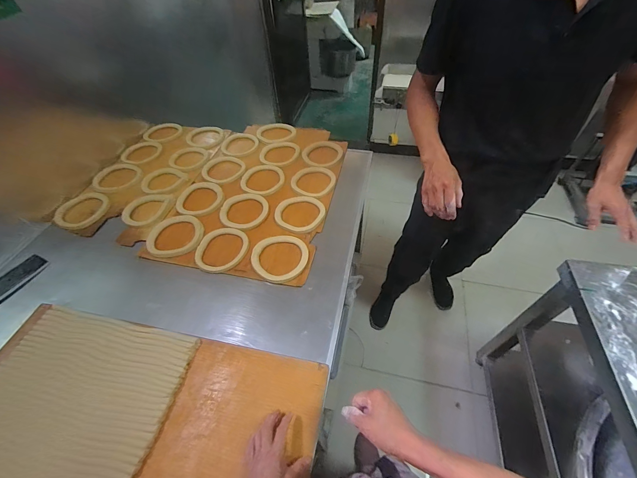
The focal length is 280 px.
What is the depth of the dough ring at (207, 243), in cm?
85.6
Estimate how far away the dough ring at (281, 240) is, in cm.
82.7
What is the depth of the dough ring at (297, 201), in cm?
92.5
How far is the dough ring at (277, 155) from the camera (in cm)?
116.0
